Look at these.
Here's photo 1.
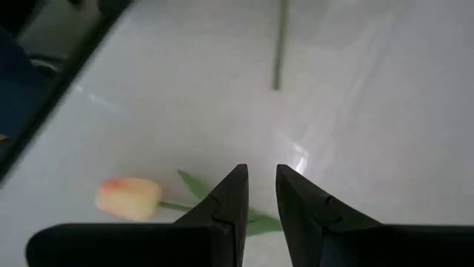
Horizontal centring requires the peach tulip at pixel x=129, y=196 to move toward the right.
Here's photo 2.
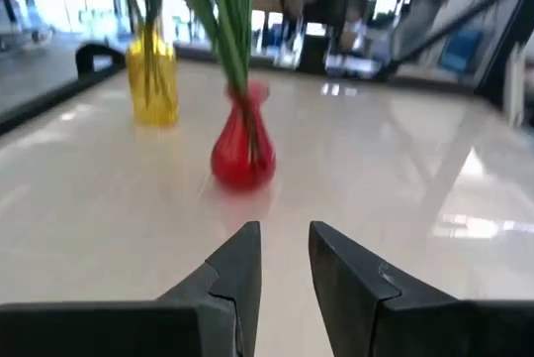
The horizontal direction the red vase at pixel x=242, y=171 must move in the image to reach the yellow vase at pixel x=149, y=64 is left.
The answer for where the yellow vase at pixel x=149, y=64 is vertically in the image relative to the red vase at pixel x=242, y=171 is up.
